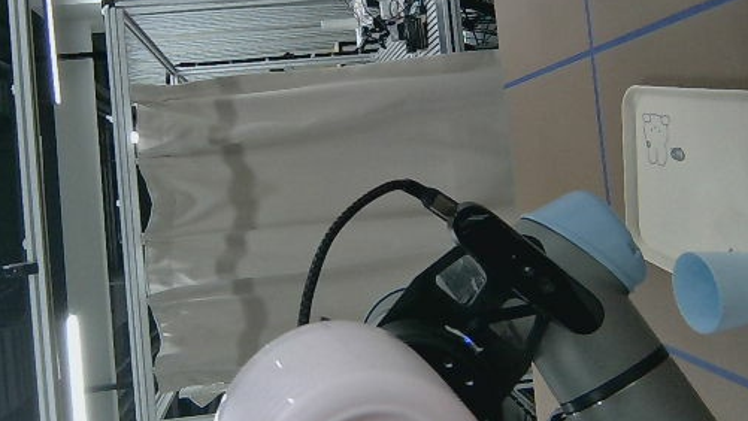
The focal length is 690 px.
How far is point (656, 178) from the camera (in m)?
0.856
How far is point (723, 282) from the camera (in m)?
0.617
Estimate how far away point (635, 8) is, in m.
0.873
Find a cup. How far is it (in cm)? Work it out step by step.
Position in the image: (724, 290)
Opposite edges: (734, 253), (734, 326)
Span in the image = 326 − 253 = 73 px
Real span ≈ 6.7 cm
Depth = focal length × real span / span in the image = 690 × 6.7 / 73 = 63.3 cm
